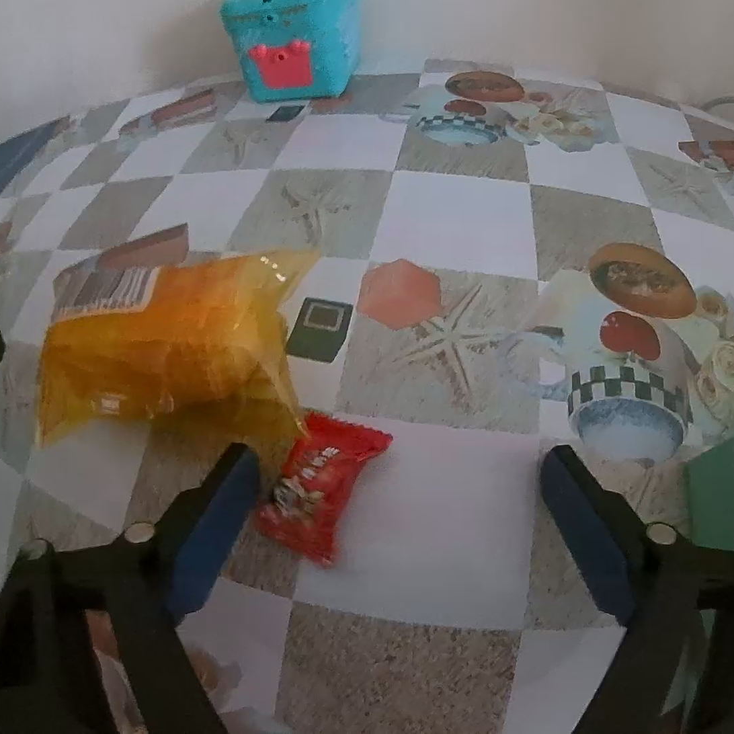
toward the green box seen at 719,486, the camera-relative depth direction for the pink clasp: closer
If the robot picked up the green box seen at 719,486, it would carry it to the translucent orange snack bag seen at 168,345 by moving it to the left in the frame.
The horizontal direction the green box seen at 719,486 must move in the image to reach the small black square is left.
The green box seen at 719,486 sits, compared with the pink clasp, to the right in the photo.
